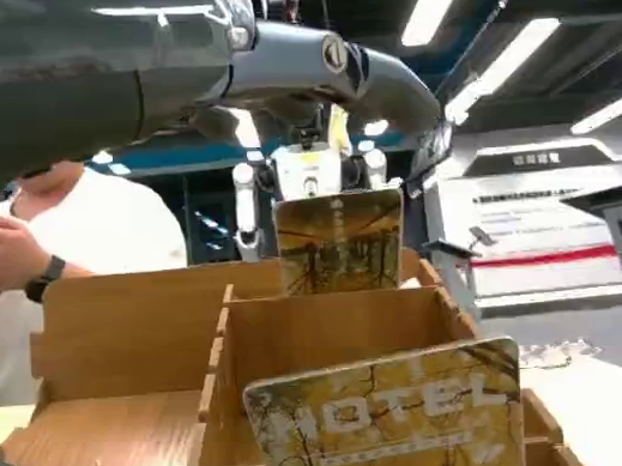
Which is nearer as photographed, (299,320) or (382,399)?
(382,399)

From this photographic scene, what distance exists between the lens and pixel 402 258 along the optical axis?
236mm

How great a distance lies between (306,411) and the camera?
11.0cm

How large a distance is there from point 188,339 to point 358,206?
0.375 feet

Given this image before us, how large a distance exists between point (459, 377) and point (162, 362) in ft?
0.627

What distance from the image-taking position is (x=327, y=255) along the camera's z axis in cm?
23.2

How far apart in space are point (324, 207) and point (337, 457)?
0.122 m

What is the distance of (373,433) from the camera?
113mm

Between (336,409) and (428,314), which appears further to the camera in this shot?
(428,314)

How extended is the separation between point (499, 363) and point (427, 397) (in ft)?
0.055

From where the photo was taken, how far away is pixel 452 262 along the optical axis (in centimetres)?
336.9

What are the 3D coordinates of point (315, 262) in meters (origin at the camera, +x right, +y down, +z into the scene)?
(0.002, 0.014, 0.233)

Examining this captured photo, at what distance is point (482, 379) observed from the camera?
10.9cm

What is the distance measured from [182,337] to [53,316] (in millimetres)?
67

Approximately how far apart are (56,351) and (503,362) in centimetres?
23.0

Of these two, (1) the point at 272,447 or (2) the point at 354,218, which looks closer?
(1) the point at 272,447

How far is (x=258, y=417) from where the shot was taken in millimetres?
110

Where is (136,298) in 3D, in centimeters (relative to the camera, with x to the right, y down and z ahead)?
(-9.0, 3.4, 26.2)

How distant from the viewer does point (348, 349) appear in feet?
0.771

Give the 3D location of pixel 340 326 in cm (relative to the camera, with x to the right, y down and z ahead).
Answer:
(1.3, 4.3, 23.5)

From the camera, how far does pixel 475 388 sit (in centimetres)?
11.0
